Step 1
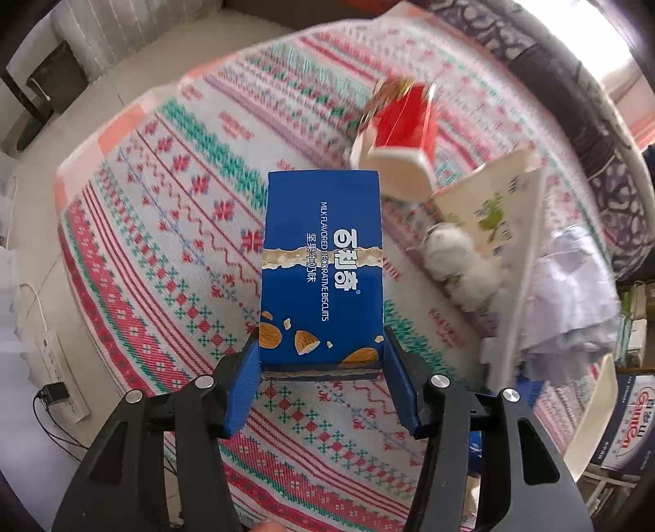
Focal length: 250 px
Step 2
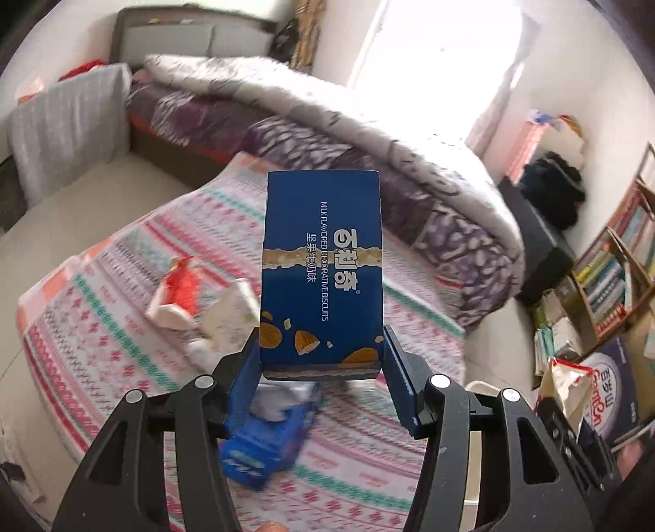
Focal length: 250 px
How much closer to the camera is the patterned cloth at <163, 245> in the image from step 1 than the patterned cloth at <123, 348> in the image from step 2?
8.9 cm
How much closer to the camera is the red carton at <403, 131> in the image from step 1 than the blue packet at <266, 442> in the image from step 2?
6.3 cm
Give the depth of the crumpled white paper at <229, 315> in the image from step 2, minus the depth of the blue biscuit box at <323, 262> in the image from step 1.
17.2 cm
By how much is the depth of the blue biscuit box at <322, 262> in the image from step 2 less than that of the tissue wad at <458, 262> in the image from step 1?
2.9 cm
